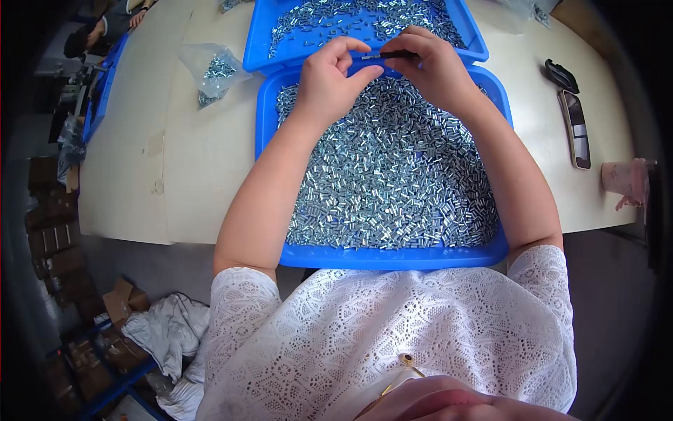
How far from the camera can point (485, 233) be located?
0.267m

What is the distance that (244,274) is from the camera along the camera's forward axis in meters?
0.237

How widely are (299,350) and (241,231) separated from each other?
0.487ft

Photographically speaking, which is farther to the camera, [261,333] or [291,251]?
[291,251]

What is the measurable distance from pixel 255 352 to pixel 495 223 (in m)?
0.352

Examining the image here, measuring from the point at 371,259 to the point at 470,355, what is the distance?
0.198 meters

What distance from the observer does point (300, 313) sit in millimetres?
223

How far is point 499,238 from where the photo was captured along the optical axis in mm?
257

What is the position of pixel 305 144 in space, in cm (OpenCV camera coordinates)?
(-2.9, -8.3, 23.0)

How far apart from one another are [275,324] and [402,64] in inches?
11.99

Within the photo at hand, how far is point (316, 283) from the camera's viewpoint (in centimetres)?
27.1

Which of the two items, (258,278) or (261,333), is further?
(258,278)

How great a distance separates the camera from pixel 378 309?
229mm

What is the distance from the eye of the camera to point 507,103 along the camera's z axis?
0.674 feet

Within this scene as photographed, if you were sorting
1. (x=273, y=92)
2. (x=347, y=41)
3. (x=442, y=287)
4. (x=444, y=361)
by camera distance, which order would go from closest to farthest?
(x=444, y=361) → (x=347, y=41) → (x=442, y=287) → (x=273, y=92)

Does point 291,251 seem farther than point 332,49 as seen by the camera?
Yes

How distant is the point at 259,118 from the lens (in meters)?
0.284

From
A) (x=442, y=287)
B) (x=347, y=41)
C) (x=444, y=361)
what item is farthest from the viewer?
(x=442, y=287)

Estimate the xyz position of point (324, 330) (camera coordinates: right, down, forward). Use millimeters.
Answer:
(-8, 116, 207)

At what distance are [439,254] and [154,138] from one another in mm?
659

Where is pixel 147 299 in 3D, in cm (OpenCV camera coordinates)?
(-246.2, 106.0, 194.2)

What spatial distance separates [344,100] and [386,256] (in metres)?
0.216

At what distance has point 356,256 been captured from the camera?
0.312 m
